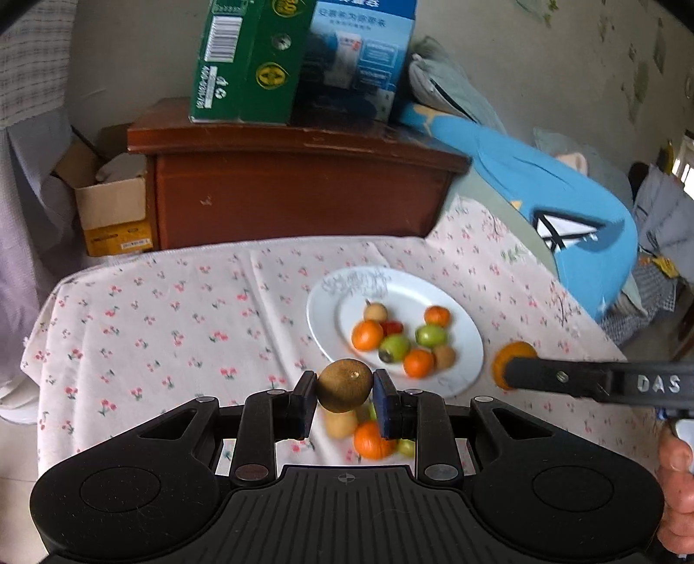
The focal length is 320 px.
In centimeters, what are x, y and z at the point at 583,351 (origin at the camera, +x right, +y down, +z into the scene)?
(31.5, 6.8, 34.4)

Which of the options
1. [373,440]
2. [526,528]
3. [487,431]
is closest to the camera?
[526,528]

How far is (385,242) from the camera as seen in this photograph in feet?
1.653

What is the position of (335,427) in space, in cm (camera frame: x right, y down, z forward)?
(-0.9, 9.8, 23.5)

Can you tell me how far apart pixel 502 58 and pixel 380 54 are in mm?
614

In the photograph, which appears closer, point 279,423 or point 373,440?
point 279,423

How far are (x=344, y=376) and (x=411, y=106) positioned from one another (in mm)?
645

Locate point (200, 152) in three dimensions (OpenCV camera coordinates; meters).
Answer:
(-0.165, -0.165, 0.309)

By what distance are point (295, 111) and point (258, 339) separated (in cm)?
37.6

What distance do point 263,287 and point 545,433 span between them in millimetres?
335

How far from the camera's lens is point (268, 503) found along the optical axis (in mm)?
51

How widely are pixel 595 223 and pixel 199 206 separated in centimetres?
49.3

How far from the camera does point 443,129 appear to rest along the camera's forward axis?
51.2 cm

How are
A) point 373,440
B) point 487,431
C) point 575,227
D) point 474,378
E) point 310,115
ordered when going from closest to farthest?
point 487,431
point 373,440
point 474,378
point 575,227
point 310,115

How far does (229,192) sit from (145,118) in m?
0.160

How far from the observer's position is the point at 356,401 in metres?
0.140

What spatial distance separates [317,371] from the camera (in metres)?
0.291

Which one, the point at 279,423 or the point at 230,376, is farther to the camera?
the point at 230,376

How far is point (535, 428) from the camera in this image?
0.242 feet

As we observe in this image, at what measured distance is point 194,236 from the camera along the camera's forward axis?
377mm

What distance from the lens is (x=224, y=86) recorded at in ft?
0.877

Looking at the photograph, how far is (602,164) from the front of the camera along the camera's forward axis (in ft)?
3.409

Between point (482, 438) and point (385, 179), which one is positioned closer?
point (482, 438)
